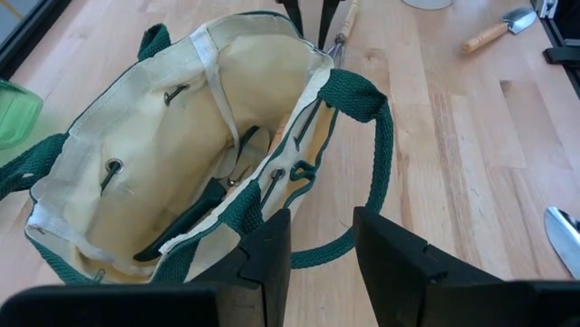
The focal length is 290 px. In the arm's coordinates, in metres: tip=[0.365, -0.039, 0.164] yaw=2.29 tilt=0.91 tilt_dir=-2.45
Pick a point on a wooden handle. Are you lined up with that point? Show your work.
Wooden handle: at (494, 32)
Going straight down, the gripper lands at: (306, 265)
Gap right in the picture ≈ 0.270 m
Gap up in the picture ≈ 0.328 m
Picture right, in the arm's axes = (cos(yaw), sin(yaw)) = (cos(2.29), sin(2.29)) = (-0.659, 0.752)
Picture up, in the arm's axes = (-sin(yaw), cos(yaw)) = (-0.752, -0.659)
Move = gap right × picture right + gap up × picture up = 0.270 × (-0.659, 0.752) + 0.328 × (-0.752, -0.659) = (-0.425, -0.013) m
Goal = tip + move = (0.365, -0.039) + (-0.425, -0.013) = (-0.060, -0.052) m
Length of the move = √((-0.425)² + (-0.013)²) = 0.425 m
Lined up (within 0.02 m)? 0.425 ≥ 0.02, so no
